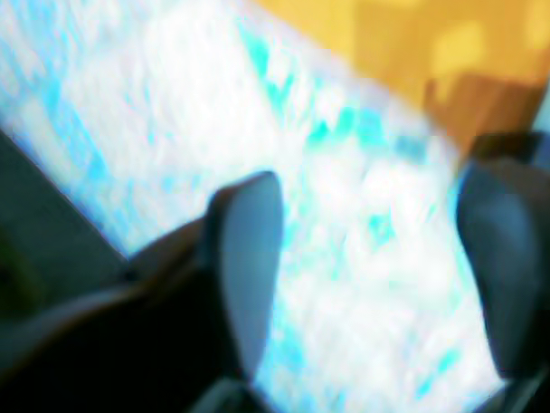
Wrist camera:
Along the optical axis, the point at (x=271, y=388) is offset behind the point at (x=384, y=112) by 24.7 centimeters.
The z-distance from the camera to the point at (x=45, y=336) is 7.2 centimeters.
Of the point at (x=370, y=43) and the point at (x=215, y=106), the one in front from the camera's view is the point at (x=370, y=43).
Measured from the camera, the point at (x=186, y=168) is 36.9 centimeters away.
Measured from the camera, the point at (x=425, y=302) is 22.8 centimeters away.
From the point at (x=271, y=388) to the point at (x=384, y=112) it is 32.1 centimeters.
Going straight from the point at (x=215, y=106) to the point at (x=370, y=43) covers 13.3 centimeters.
